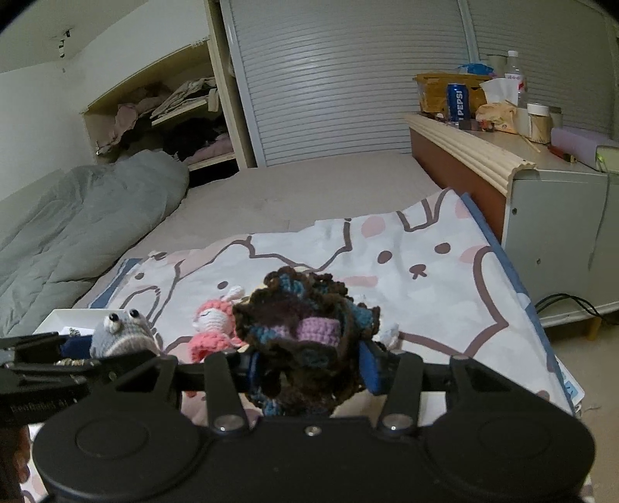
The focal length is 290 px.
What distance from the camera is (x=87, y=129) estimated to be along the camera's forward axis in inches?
37.99

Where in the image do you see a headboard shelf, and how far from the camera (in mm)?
(472, 151), 363 mm

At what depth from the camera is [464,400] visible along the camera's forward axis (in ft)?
0.196

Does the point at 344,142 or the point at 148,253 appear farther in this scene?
the point at 344,142

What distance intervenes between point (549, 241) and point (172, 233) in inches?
33.31

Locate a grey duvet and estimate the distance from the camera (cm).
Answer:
[81,224], 68.8 cm

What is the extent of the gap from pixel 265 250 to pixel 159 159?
76.4 cm

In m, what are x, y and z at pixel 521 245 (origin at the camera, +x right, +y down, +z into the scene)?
(0.263, -0.030, 0.304)

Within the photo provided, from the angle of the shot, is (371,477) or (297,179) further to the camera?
(297,179)

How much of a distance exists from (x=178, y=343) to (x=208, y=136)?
3.639ft

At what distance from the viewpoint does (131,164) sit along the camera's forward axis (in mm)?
900

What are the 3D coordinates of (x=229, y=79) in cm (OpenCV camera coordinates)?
(-33.4, -71.3, 88.1)

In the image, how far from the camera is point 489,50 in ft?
2.216

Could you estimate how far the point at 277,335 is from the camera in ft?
0.367

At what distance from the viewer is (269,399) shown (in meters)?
0.113

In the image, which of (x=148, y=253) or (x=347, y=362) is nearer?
(x=347, y=362)

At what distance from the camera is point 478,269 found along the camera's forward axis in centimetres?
30.9

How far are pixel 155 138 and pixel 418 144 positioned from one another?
1199 millimetres

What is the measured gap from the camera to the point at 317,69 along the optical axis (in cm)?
85.4

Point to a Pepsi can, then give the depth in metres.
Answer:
(459, 103), 0.573 metres
